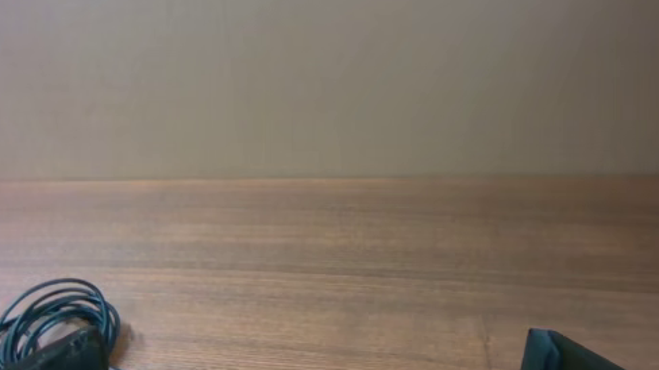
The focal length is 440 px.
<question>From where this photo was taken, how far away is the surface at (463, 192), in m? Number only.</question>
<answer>0.562</answer>
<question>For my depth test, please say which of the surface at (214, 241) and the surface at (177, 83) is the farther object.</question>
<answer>surface at (177, 83)</answer>
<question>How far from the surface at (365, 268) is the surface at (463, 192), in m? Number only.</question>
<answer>0.202</answer>
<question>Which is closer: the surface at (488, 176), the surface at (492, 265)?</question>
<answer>surface at (492, 265)</answer>
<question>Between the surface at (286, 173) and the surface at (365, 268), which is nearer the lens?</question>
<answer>surface at (365, 268)</answer>
